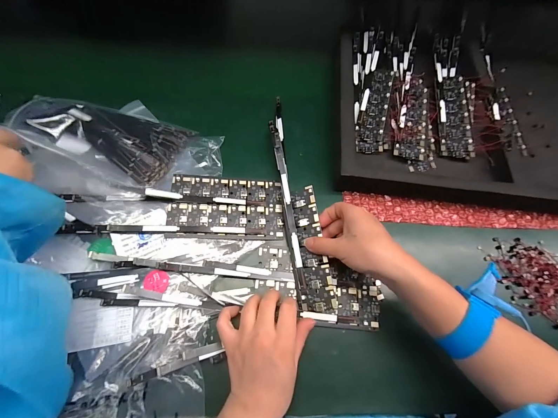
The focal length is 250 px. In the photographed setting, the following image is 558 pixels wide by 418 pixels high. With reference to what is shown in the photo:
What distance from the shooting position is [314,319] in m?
0.260

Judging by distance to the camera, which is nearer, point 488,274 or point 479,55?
point 488,274

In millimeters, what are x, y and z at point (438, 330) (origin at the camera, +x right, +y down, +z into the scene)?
(130, 99, 207)

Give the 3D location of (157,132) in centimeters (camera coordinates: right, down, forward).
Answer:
(-15.8, -9.9, 33.1)

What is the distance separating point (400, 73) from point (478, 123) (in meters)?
0.131

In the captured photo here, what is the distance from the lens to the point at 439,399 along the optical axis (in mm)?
243

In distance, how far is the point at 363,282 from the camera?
28.0cm

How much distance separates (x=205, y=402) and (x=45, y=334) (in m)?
0.144

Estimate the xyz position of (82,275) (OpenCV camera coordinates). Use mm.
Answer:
(-199, 68, 258)

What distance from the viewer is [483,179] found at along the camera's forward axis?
1.036 feet

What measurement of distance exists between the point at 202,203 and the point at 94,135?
0.162 meters

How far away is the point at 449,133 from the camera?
0.341 metres

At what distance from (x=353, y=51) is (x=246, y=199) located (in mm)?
290

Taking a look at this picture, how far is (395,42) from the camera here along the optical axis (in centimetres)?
40.6

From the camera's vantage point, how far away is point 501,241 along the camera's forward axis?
314 mm

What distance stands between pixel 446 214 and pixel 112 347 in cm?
39.1

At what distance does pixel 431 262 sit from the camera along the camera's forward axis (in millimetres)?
423

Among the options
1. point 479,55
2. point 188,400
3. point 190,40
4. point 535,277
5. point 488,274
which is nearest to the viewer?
point 488,274

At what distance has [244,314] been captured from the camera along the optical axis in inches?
9.14

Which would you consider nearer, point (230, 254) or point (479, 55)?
point (230, 254)

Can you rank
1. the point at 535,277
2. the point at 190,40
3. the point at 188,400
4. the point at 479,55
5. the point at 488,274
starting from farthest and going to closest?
the point at 190,40, the point at 479,55, the point at 535,277, the point at 188,400, the point at 488,274

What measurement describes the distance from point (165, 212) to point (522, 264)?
0.417 m

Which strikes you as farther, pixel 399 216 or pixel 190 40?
pixel 190 40
